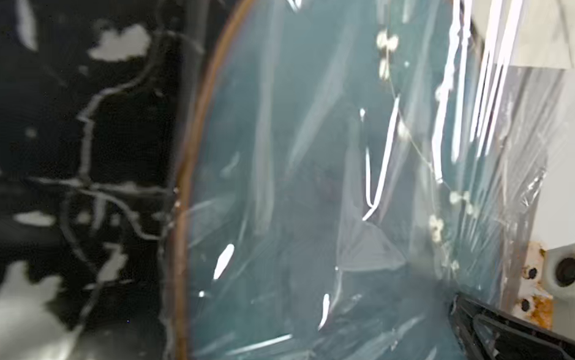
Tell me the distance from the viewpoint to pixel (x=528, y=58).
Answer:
0.266 m.
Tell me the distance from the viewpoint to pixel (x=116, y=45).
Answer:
0.103 m.
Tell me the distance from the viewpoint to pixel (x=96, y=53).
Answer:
0.100 m.
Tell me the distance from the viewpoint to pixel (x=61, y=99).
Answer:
0.096 m.
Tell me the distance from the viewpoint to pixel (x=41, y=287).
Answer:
0.100 m.
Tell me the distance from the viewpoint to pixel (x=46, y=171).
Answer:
0.096 m.
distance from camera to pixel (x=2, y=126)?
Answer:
0.089 m.
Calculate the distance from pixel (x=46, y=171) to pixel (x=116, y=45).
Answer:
0.032 m.
